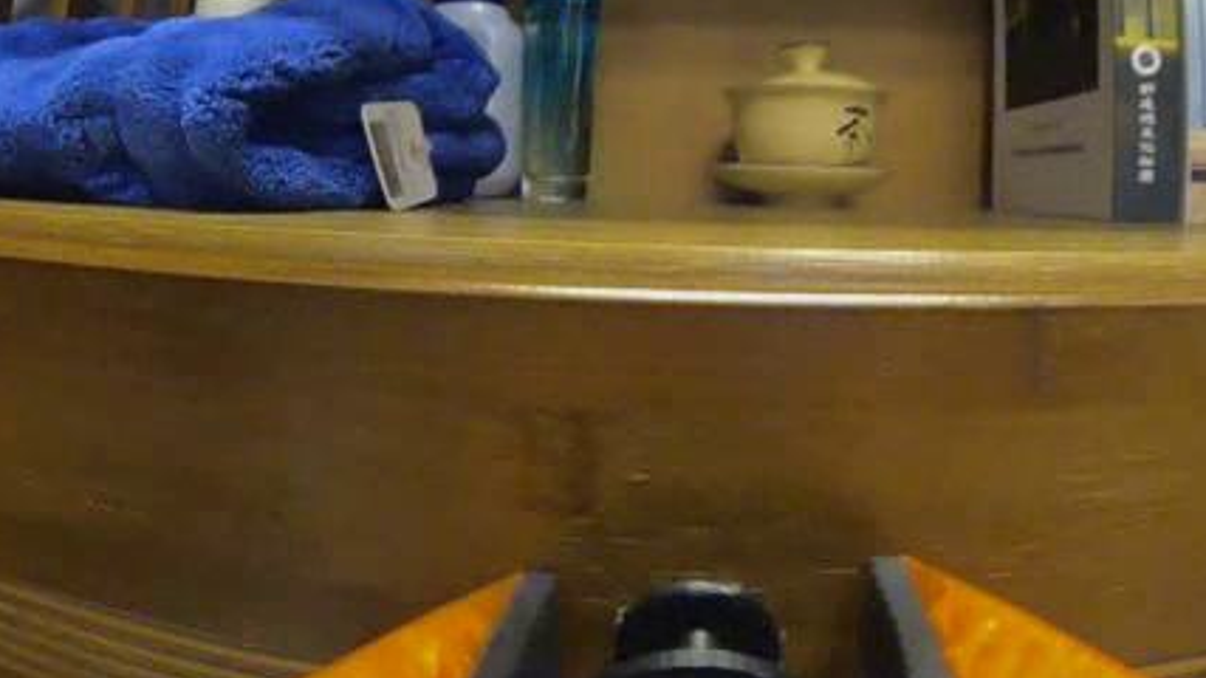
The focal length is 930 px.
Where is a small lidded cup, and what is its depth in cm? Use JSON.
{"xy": [806, 117], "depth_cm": 42.9}
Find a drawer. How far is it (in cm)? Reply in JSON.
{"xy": [699, 459], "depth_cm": 14.7}
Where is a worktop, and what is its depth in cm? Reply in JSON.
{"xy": [699, 252], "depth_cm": 16.0}
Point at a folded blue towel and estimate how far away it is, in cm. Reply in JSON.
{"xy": [187, 100], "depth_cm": 18.7}
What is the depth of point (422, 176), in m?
0.282
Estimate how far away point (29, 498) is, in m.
0.141
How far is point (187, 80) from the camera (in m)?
0.190
